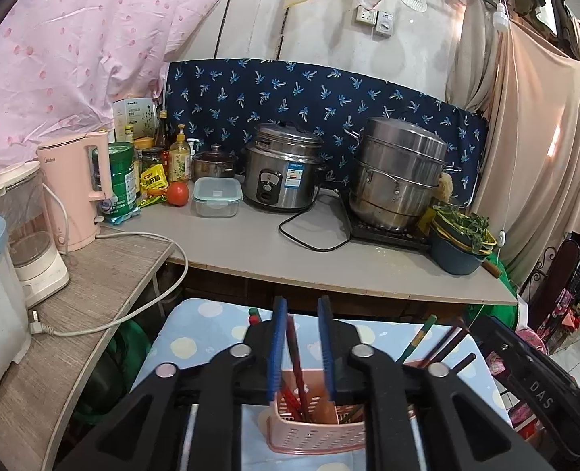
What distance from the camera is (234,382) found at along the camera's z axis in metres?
0.06

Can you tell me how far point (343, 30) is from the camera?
30.96 inches

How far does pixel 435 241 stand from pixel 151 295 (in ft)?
2.70

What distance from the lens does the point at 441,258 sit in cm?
66.0

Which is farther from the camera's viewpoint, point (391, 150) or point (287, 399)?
point (391, 150)

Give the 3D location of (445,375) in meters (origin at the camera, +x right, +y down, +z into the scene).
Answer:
(0.048, 0.044, 0.057)

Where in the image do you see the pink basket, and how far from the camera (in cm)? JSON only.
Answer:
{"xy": [317, 436], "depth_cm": 19.5}

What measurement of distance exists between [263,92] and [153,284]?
2.579 feet

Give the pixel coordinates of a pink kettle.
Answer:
(77, 191)

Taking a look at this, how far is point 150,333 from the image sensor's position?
1.844 ft

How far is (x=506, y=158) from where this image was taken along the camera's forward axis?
715 mm

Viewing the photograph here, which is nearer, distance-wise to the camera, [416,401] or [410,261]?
[416,401]

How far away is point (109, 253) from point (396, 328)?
635 mm

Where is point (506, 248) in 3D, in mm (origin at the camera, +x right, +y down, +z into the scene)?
(1151, 67, 942)

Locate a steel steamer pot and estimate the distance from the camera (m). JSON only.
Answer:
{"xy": [398, 179], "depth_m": 0.615}

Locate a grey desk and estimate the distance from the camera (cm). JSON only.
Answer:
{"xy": [301, 255], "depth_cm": 60.4}

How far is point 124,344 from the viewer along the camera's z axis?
1.575 feet

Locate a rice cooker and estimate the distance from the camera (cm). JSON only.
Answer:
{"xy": [283, 179], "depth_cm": 72.3}

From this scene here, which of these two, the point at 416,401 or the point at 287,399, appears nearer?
the point at 416,401

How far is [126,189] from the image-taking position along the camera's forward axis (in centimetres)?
55.4

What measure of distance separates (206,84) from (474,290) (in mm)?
1228

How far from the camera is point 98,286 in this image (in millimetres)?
344
